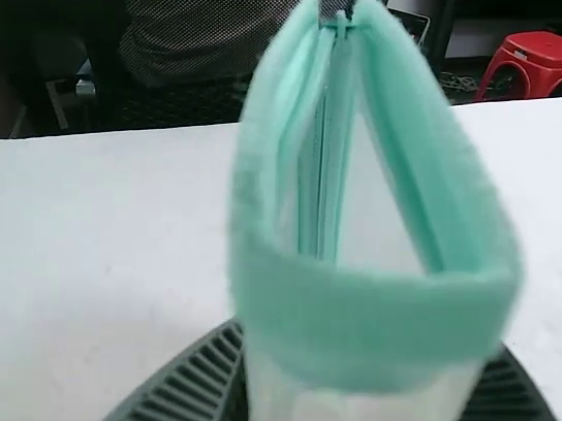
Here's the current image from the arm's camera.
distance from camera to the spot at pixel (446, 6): 2.472 m
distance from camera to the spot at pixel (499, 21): 2.469 m
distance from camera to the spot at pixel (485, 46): 2.563 m
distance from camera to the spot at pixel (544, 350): 0.293 m
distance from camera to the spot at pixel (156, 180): 0.424 m
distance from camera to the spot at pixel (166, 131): 0.488 m
